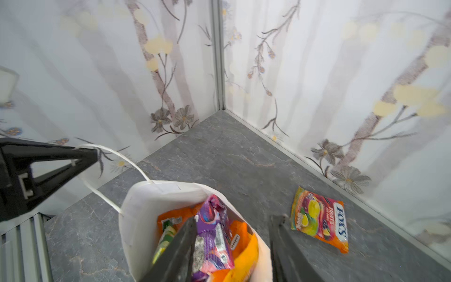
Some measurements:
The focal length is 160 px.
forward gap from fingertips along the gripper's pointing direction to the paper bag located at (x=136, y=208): 12.1 centimetres
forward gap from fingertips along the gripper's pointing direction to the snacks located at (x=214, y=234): 9.6 centimetres
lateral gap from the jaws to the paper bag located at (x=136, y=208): 15.4 centimetres to the left
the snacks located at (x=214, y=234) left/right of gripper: left
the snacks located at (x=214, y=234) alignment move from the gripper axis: 2.4 centimetres to the left; 15.0 centimetres down
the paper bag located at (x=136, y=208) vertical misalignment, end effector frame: 12.6 centimetres down
